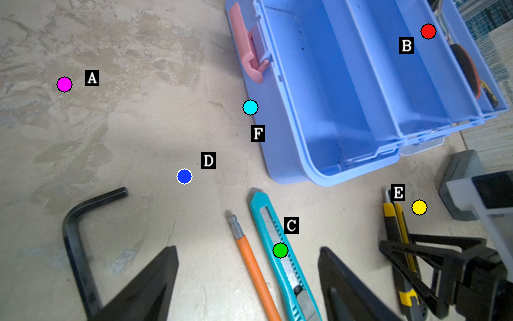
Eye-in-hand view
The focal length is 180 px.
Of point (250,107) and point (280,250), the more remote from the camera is point (250,107).
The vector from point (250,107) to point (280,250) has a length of 6.3 inches.
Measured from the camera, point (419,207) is 12.6 inches away.
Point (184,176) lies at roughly 7.0 inches from the camera.
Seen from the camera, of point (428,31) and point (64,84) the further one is point (428,31).
